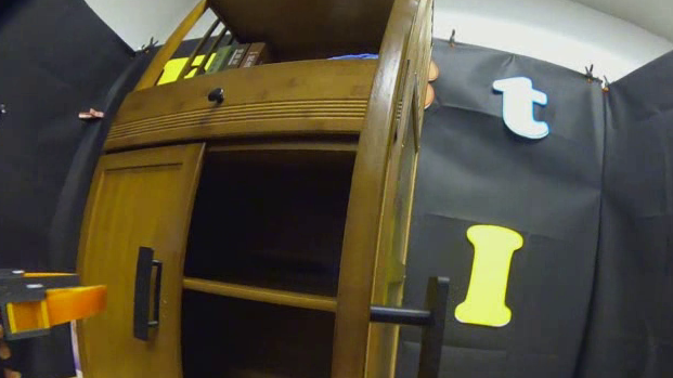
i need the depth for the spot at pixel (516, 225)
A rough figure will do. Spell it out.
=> nine hundred twelve millimetres
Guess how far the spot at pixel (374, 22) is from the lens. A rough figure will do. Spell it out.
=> eight hundred thirty-six millimetres
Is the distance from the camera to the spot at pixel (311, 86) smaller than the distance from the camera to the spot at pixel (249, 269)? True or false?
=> true
